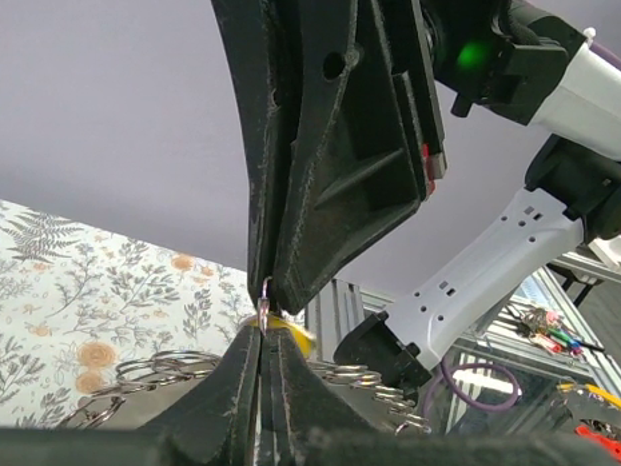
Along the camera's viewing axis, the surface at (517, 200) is 51.1 cm out.
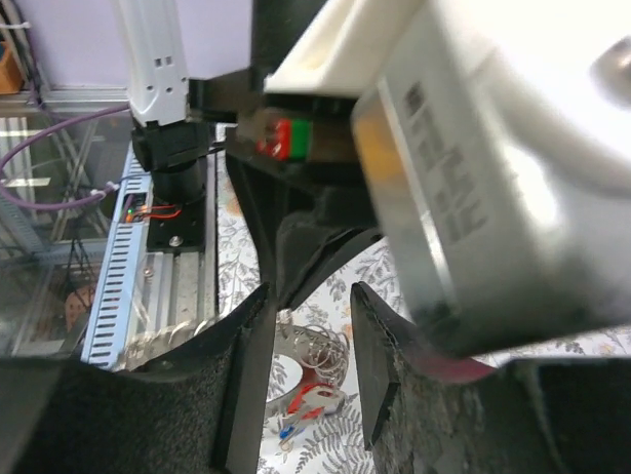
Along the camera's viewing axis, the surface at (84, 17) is 64.2 cm out.
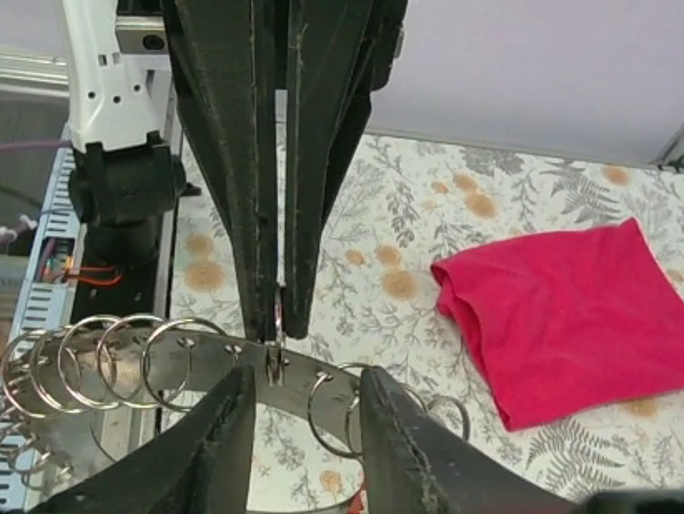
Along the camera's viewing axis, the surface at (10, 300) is 56.9 cm out.
